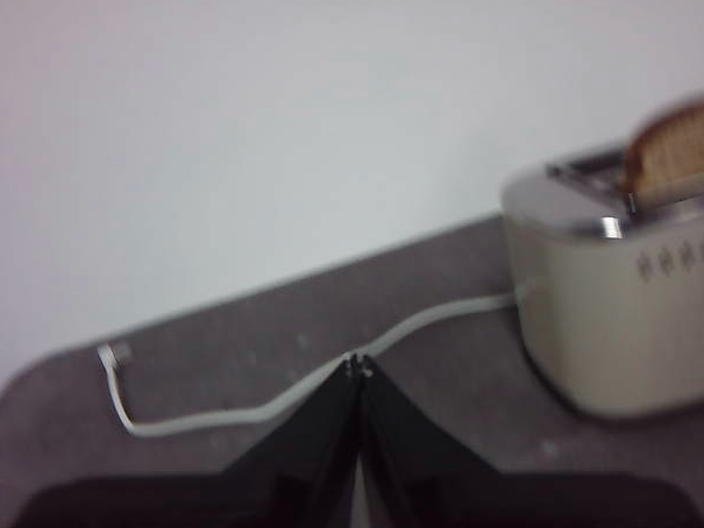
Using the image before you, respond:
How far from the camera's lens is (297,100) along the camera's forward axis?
734 millimetres

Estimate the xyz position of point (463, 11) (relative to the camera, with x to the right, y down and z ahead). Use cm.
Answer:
(15.3, -34.8, 73.0)

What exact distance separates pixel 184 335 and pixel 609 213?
593 mm

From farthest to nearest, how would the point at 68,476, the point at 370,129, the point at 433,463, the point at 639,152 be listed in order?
the point at 370,129, the point at 68,476, the point at 639,152, the point at 433,463

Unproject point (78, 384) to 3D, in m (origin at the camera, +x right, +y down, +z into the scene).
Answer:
(-0.361, 0.159, 0.705)

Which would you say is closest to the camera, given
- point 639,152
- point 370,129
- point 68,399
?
point 639,152

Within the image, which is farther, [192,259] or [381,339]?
[192,259]

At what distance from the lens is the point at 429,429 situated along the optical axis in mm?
93

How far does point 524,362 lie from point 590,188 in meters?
0.198

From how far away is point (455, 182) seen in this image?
829mm

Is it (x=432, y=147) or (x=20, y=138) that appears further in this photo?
(x=432, y=147)

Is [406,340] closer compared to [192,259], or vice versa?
[406,340]

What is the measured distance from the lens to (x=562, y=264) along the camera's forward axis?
0.350 meters

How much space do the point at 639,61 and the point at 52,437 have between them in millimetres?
956

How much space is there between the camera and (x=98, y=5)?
2.130ft

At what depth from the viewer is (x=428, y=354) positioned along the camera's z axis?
55.9 centimetres

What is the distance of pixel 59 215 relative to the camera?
731 millimetres

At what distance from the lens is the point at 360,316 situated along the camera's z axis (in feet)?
2.180

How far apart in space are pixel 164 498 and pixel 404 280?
2.194 feet

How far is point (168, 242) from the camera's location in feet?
2.535

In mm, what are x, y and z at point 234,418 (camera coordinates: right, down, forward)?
(-122, 160, 550)

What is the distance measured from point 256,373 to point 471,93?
1.649ft

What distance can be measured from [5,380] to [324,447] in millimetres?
881
